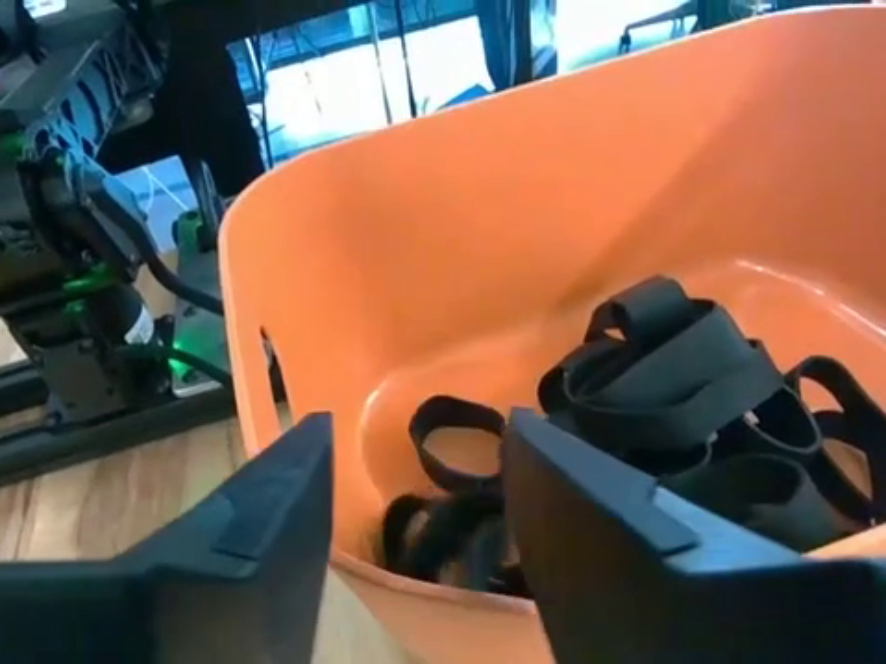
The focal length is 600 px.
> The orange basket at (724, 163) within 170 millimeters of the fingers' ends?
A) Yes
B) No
B
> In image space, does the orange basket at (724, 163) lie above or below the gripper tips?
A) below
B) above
B
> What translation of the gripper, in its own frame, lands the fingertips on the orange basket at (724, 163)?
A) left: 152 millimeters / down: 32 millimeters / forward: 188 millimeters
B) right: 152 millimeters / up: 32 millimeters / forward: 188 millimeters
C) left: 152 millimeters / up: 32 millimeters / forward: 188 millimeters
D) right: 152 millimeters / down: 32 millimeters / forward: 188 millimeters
B
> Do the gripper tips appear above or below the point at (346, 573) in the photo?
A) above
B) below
A
